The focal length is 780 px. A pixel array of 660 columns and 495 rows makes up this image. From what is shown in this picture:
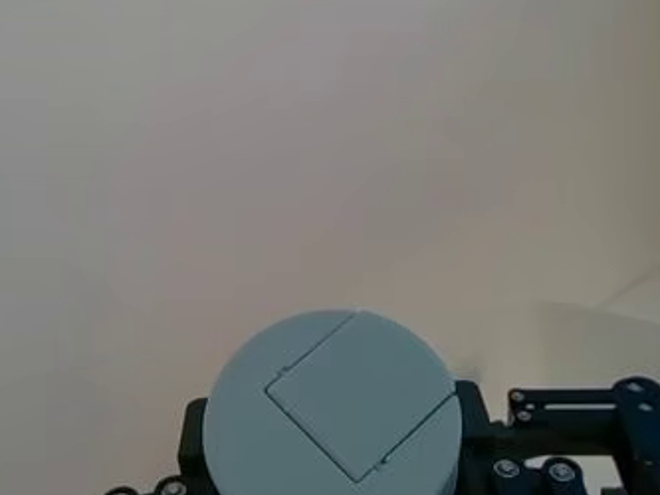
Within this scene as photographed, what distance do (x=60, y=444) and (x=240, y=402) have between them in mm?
358

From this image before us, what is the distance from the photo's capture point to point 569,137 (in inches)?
31.60

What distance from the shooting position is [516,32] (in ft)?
2.357

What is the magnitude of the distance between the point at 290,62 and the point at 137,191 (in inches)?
5.87

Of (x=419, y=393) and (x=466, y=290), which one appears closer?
(x=419, y=393)

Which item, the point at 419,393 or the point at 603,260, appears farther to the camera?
the point at 603,260

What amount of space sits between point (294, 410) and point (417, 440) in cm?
2.5

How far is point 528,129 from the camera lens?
0.754 meters

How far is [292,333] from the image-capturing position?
0.172 meters

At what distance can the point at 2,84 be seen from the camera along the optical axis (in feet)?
1.390

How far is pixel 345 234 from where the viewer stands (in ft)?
2.017

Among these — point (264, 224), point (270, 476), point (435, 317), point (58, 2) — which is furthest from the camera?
point (435, 317)

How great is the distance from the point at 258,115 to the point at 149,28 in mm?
101

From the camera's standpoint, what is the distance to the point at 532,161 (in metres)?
0.763

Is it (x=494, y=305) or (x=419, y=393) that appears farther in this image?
(x=494, y=305)

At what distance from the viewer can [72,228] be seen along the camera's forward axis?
1.524 ft

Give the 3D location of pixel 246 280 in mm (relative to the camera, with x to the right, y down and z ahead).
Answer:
(-59, 22, 557)

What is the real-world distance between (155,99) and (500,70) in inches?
14.00

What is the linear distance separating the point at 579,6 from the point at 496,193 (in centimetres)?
22.2

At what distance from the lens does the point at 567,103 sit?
0.791 m

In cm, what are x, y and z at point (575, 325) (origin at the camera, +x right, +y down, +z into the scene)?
(19.1, 6.0, 62.6)

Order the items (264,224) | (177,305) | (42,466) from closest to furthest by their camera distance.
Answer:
(42,466), (177,305), (264,224)

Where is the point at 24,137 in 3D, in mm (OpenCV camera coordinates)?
(-175, -63, 436)
